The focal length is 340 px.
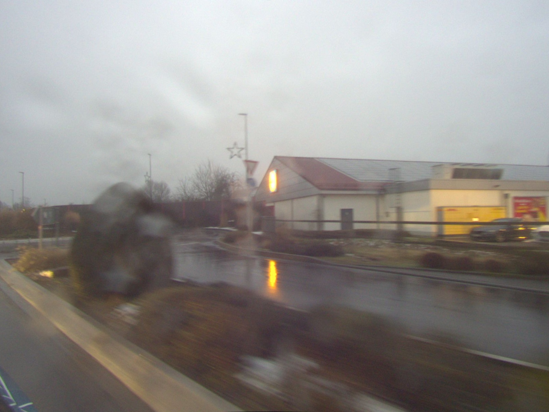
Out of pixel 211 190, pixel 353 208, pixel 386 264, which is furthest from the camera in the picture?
pixel 211 190

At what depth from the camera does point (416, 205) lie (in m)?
25.5

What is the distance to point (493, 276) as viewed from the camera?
7.94 metres

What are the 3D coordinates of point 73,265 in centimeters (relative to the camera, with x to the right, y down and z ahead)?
(-521, 149, 878)

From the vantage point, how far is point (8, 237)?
17522 mm

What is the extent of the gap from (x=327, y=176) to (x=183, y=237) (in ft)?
88.8

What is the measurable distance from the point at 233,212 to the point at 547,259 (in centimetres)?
2870

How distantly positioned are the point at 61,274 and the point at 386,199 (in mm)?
25453

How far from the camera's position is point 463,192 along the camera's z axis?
2475 cm

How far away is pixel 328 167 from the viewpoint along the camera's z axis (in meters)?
36.6

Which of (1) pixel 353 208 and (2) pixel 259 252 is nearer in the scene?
(2) pixel 259 252

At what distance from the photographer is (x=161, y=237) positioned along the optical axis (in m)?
5.74

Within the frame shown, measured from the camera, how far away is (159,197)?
596 centimetres

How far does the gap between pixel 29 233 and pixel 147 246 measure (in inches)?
680

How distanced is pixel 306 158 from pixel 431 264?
32280mm

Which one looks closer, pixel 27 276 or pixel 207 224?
pixel 27 276

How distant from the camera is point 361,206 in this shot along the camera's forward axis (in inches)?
1135

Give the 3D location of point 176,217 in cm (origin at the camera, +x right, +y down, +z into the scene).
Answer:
(-171, 20, 591)

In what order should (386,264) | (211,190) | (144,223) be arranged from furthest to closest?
(211,190) → (386,264) → (144,223)

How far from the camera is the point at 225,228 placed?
1249 inches

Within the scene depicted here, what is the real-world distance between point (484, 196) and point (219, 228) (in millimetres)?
21688

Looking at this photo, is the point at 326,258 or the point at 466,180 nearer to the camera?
the point at 326,258

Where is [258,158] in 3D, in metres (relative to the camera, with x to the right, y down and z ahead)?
(-0.75, -2.14, 15.96)
